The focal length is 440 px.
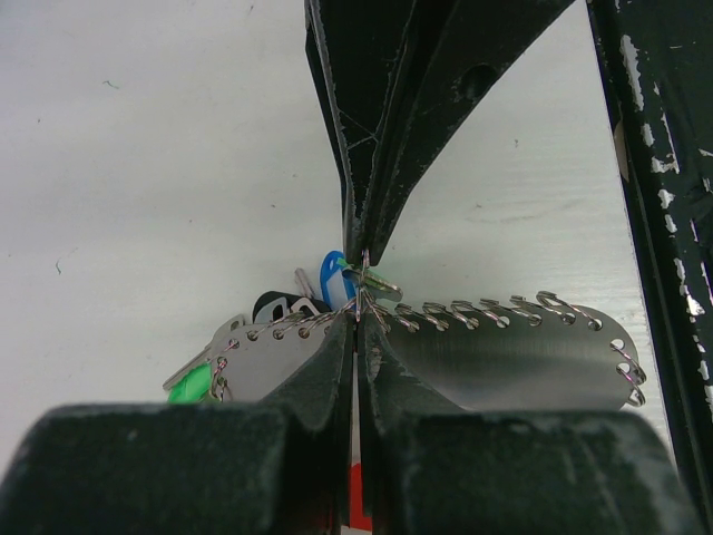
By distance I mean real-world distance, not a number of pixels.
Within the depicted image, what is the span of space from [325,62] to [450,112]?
0.098 ft

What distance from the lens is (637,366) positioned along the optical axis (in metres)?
0.137

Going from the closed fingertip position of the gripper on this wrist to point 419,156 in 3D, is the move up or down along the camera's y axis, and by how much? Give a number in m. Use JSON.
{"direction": "up", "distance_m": 0.047}

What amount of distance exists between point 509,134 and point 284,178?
12.1 cm

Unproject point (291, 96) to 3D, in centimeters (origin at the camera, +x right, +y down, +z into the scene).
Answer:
(-4.3, -10.2, 26.0)

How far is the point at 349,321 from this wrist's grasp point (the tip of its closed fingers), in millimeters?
15

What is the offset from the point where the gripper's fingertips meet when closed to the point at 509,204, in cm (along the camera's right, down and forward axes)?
(7.2, -4.9, 5.7)

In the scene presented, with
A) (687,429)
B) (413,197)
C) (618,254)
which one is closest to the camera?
(687,429)

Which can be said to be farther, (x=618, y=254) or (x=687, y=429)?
(x=618, y=254)

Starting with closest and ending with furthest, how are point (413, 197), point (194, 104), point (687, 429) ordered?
point (687, 429) < point (413, 197) < point (194, 104)

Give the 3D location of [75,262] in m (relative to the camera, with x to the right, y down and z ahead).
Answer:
(-0.170, -0.002, 0.253)

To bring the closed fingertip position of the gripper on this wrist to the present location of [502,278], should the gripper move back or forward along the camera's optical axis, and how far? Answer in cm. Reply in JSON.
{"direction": "forward", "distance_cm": 4.5}

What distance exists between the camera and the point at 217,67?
11.14 inches

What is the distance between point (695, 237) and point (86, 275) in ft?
1.008

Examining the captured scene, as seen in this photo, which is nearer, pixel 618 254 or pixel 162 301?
pixel 618 254

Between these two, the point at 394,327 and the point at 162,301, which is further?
the point at 162,301

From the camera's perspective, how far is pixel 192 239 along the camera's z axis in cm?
24.0

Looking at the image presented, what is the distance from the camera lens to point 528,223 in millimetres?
201

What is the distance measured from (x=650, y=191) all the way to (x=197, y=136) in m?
0.246

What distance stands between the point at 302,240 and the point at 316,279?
2.3 cm

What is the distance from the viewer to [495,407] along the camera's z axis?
0.470 ft

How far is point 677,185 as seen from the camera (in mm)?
190

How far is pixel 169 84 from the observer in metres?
0.288

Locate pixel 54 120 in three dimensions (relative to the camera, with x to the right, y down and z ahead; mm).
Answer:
(-217, -102, 302)

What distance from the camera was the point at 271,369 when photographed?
6.18 inches

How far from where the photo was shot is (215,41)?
0.959ft

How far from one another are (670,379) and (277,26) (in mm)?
292
